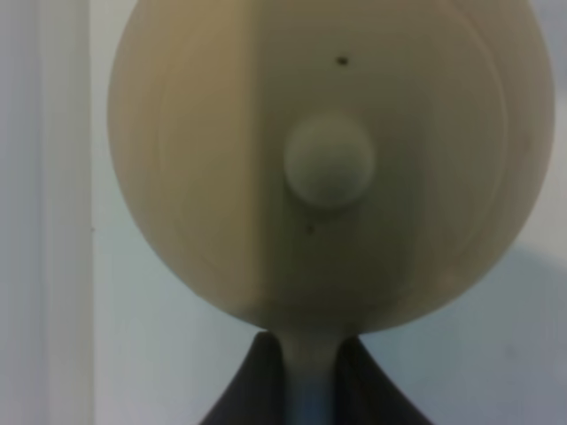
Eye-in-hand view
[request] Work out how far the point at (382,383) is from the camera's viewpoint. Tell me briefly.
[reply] Approximately 9.5 centimeters.
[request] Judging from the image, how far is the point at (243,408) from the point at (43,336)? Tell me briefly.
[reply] Close to 30.6 centimeters.
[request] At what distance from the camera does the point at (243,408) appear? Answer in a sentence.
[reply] It's about 8.8 centimeters away.
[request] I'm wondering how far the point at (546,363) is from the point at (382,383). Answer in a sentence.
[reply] That's roughly 11.7 centimeters.
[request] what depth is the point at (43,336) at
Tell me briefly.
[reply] 35.1 centimeters.
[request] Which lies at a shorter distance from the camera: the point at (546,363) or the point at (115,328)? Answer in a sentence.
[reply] The point at (546,363) is nearer.
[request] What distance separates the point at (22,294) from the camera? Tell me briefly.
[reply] 35.3 centimeters from the camera.
